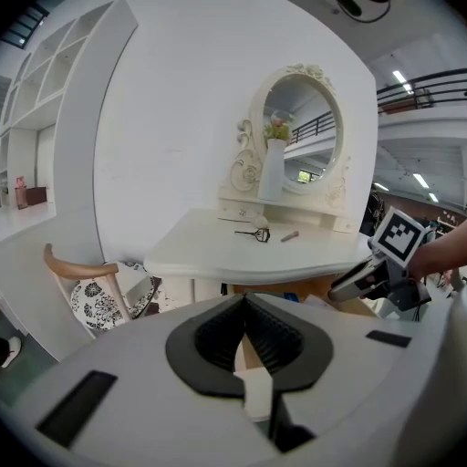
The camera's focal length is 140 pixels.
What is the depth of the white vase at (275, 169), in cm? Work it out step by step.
Actual size ≈ 8.6 cm
Edges: (262, 167), (284, 171)
Apparent size = √((284 - 262)² + (171 - 167)²) = 22 px
Distance = focal length × actual size / apparent size = 140 × 8.6 / 22 = 54.7 cm
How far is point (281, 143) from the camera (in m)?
0.458
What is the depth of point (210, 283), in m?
0.293
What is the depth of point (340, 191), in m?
0.669
